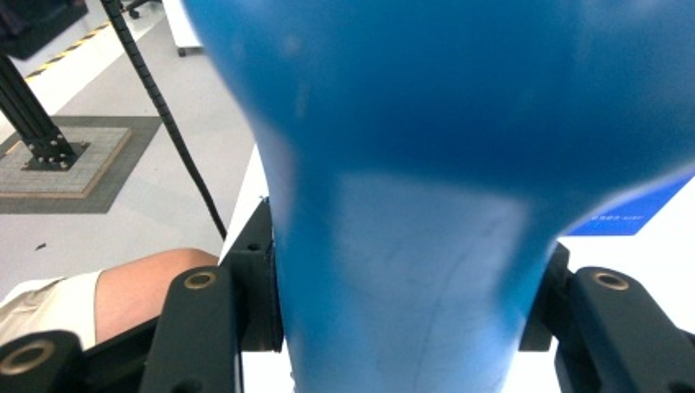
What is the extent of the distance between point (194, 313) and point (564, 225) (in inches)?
2.41

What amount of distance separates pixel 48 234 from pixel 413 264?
5.441ft

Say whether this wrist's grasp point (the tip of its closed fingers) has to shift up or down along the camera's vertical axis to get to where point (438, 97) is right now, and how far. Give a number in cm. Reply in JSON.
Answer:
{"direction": "up", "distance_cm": 1.7}

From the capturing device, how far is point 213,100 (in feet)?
6.133

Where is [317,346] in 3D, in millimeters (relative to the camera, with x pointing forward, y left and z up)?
(74, 6, -31)

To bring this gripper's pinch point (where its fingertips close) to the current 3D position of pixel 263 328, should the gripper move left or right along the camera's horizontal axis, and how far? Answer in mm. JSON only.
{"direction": "left", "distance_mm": 27}

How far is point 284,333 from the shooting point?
83 mm

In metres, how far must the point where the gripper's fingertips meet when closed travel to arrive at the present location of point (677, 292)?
0.330

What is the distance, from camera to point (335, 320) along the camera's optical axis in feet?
0.220

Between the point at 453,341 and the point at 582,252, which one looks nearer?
the point at 453,341

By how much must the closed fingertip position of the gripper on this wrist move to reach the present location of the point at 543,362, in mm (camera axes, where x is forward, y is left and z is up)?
(138, -130, -112)

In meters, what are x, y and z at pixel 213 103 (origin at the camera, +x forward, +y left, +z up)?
(1.851, 0.693, 0.479)

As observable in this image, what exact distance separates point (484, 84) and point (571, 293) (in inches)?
2.13

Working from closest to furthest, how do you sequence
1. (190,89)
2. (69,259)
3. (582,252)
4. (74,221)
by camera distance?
(582,252)
(69,259)
(74,221)
(190,89)

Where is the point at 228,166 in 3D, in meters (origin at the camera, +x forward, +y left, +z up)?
(1.491, 0.496, 0.124)

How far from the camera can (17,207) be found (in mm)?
1365

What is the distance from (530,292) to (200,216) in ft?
4.635

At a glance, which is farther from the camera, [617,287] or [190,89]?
[190,89]

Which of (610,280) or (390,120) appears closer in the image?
(390,120)

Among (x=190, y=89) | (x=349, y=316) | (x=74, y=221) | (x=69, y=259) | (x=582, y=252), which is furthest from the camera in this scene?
(x=190, y=89)

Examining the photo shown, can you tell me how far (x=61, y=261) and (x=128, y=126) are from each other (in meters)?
0.785

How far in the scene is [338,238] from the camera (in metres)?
0.055

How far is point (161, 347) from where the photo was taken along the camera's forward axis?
0.054 m

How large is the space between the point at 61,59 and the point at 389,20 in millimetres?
2958

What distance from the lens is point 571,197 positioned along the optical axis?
47mm

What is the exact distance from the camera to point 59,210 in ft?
4.484

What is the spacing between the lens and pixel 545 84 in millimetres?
37
